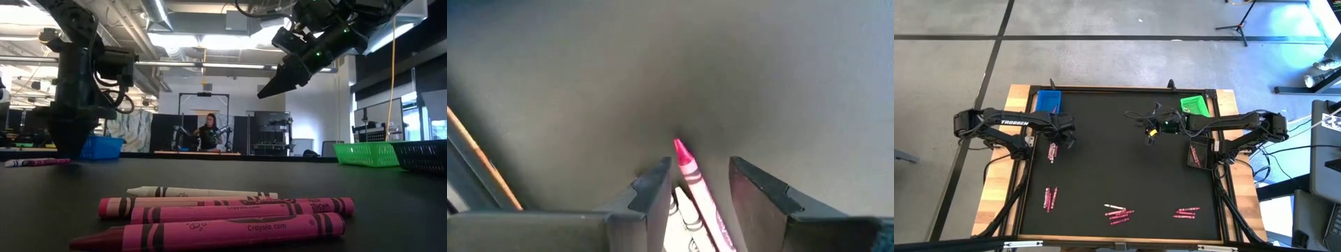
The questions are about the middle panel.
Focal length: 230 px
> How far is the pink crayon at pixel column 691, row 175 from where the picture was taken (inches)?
roughly 4.5 inches
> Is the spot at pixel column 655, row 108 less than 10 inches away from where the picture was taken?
yes
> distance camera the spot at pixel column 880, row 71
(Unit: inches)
roughly 3.9 inches
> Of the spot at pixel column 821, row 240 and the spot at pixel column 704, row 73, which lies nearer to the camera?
the spot at pixel column 821, row 240
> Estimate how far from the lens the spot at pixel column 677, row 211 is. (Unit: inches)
roughly 4.8 inches
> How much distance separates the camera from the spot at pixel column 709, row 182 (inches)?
roughly 4.8 inches
